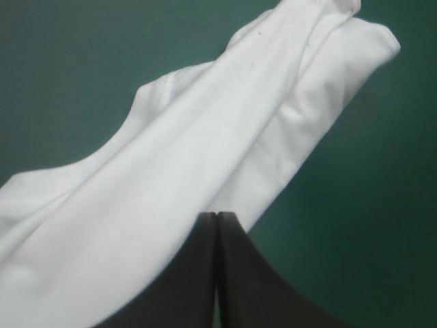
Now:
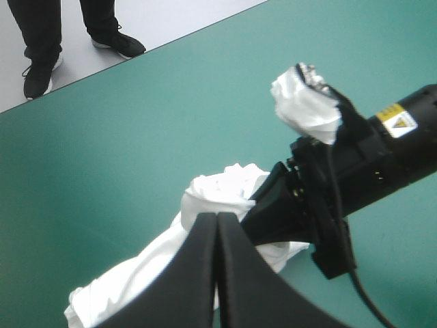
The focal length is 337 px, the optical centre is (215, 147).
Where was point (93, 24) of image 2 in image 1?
out of view
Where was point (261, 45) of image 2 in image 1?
out of view
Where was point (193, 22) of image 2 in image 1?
out of view
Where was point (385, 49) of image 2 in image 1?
out of view
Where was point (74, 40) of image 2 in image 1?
out of view
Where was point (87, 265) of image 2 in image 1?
out of view
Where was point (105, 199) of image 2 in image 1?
out of view
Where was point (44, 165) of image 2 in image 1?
out of view
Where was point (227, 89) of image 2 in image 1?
out of view
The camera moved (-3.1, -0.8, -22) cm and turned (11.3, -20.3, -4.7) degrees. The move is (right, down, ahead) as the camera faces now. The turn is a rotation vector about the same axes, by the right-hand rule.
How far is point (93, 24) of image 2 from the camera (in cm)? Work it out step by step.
Match in image 1: out of view, so can't triangulate
Depth ≈ 139.7 cm
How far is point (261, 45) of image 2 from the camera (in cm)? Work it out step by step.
Match in image 1: out of view, so can't triangulate
Depth ≈ 58.6 cm
